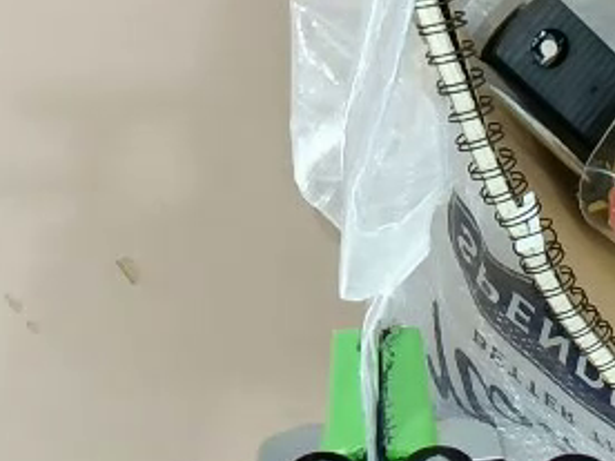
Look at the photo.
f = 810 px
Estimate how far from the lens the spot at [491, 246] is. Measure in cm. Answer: 19.3 centimeters
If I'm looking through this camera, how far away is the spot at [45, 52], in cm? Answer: 34.0 centimeters
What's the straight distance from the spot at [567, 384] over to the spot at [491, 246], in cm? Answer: 4.7 centimeters
